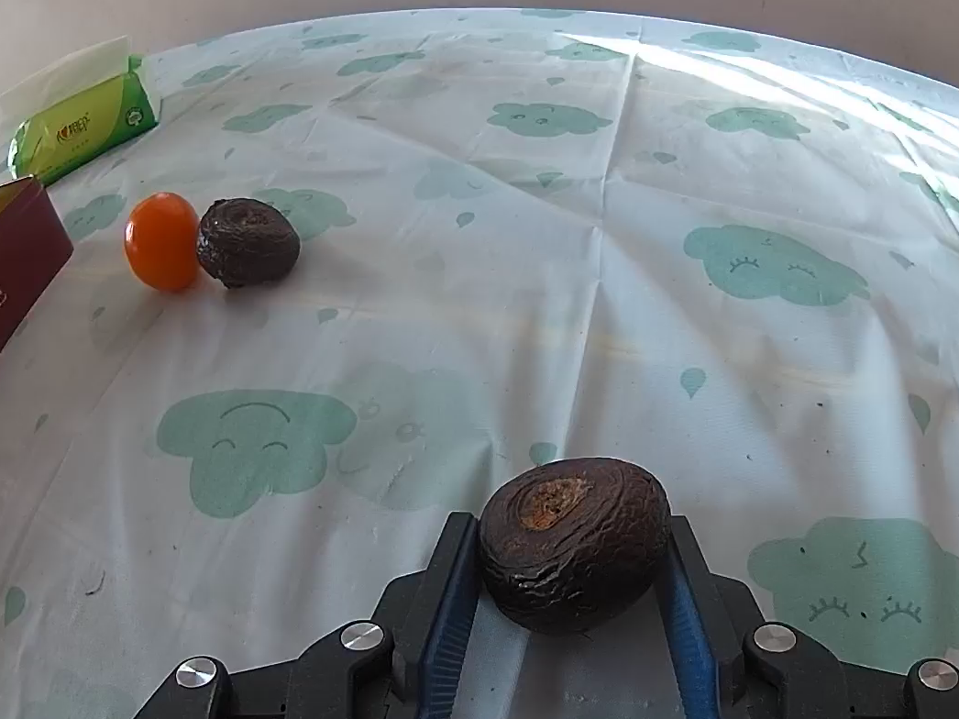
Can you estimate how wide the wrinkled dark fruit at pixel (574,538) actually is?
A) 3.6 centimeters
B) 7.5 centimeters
A) 3.6 centimeters
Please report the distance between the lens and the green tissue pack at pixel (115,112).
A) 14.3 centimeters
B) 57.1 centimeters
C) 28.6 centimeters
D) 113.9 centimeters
C) 28.6 centimeters
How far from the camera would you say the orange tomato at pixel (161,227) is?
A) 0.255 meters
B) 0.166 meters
B) 0.166 meters
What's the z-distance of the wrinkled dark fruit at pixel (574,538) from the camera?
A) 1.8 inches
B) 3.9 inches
B) 3.9 inches
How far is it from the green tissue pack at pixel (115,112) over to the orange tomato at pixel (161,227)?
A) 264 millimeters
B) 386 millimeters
A) 264 millimeters
